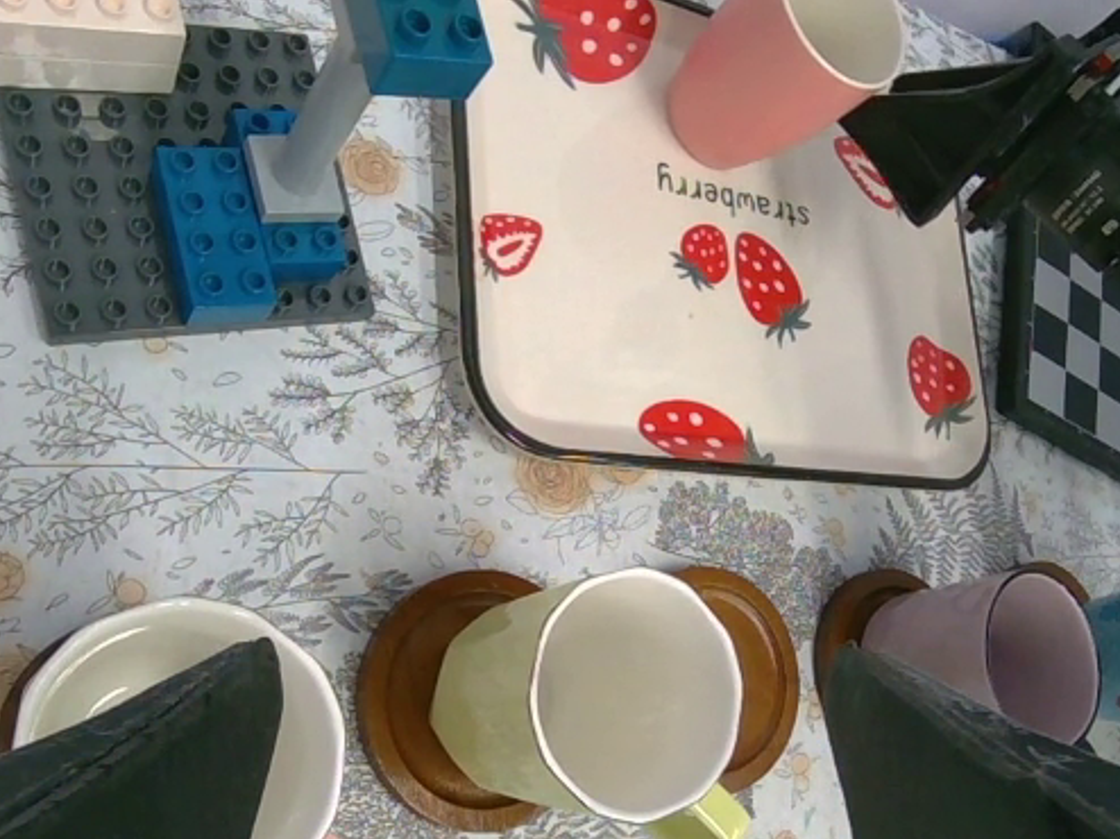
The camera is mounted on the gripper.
How wide must the gripper open to fit around the yellow-green cup seen at column 586, row 710? (in mm)
Answer: 105
Quick one: depth of the pale pink cup seen at column 792, row 53? (in mm)
Answer: 448
For this image, determine the depth of the strawberry tray. (in mm)
Answer: 523
Between the yellow-green cup seen at column 586, row 710 and the black-and-white chessboard, which is at greater depth?
Answer: black-and-white chessboard
